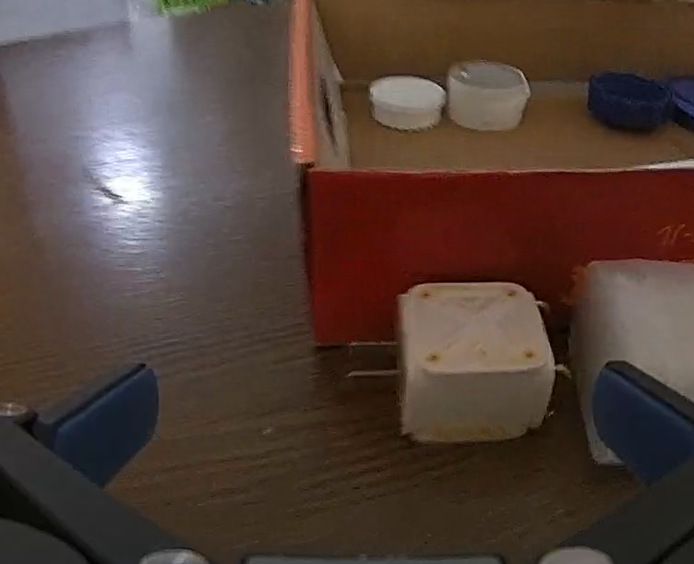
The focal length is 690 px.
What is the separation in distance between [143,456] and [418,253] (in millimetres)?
107

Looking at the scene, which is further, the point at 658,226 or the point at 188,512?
the point at 658,226

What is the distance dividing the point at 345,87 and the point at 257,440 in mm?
262

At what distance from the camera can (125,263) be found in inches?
11.01

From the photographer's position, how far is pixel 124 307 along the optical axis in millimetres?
258

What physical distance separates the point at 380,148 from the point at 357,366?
157 mm

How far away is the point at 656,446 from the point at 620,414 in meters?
0.013

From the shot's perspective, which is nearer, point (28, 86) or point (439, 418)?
point (439, 418)

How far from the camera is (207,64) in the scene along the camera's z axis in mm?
456

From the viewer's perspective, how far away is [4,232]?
29.7 cm

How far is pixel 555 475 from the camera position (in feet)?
0.650

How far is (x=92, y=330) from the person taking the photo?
248 mm

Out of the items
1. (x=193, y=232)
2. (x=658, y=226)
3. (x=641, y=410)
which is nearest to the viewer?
(x=641, y=410)

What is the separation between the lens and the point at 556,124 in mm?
379

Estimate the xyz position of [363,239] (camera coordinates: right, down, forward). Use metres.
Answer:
(0.005, -0.013, 0.210)

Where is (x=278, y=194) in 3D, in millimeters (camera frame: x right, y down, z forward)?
(-33, -41, 324)

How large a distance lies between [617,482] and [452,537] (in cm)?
5.5

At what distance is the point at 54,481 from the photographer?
7.7cm

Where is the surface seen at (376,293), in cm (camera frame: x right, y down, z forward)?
(1.0, 0.4, 22.5)

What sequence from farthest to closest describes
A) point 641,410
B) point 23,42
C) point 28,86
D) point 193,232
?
point 23,42, point 28,86, point 193,232, point 641,410

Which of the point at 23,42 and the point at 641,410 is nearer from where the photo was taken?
the point at 641,410

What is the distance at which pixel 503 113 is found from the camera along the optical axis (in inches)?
14.43

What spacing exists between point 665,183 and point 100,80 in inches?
14.62
